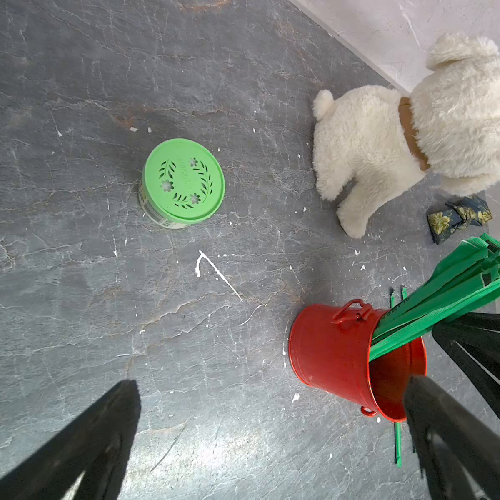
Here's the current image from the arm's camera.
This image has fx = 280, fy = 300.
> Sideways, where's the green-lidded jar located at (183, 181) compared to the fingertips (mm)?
75 millimetres left.
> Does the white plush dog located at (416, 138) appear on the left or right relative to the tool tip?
Right, no doubt.
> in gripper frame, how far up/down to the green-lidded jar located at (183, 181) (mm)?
You'd move 23 millimetres up.
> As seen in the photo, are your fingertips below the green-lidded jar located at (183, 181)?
Yes.
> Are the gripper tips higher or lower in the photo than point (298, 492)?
The gripper tips are higher in the photo.
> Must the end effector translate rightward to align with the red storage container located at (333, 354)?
yes
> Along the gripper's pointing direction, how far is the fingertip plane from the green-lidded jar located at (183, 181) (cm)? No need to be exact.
17 centimetres forward.
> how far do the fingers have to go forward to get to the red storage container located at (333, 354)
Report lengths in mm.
About 131 millimetres along the axis.
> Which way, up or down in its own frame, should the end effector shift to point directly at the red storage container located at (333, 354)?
You'd move down.
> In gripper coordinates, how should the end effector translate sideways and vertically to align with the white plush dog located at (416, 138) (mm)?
You'd move 159 millimetres right and 41 millimetres up.
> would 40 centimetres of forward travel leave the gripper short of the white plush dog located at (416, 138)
no
